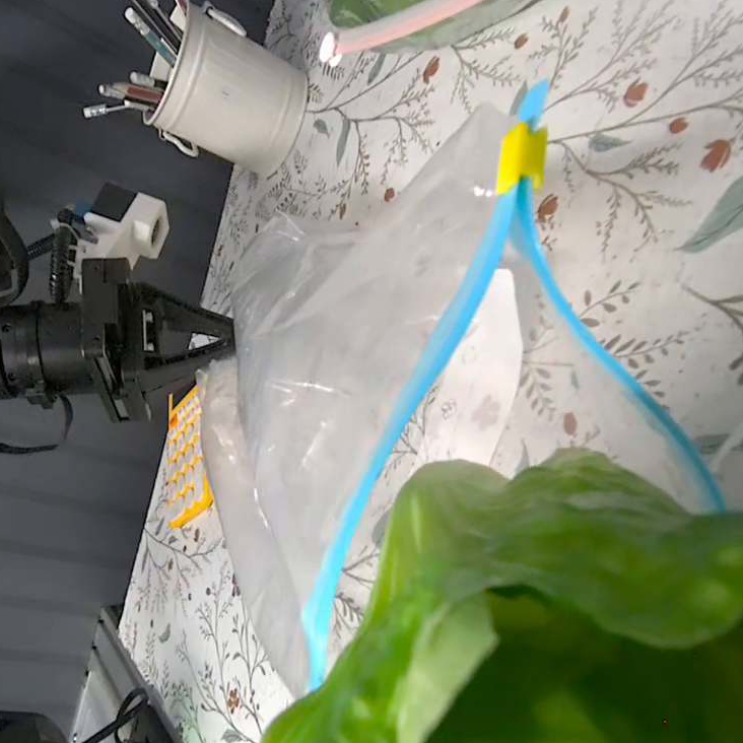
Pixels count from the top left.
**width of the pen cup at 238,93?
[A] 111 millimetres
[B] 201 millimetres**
A

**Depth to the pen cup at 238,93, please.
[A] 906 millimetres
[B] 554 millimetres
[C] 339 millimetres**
B

